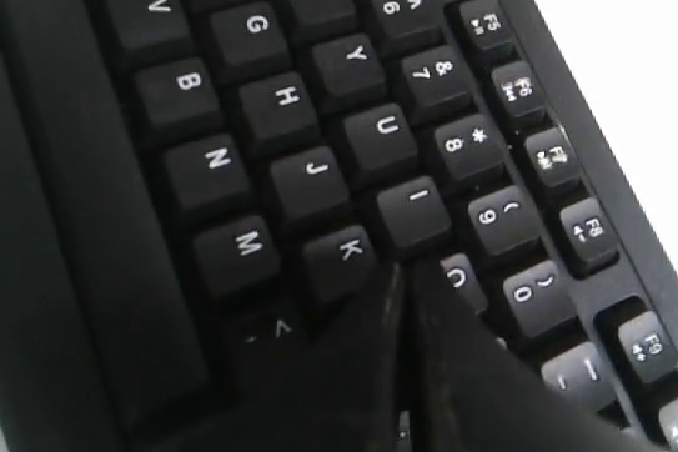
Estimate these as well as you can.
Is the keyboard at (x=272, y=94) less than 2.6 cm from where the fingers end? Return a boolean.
false

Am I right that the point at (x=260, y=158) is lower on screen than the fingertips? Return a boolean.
false

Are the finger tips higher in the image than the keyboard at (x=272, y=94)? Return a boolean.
false

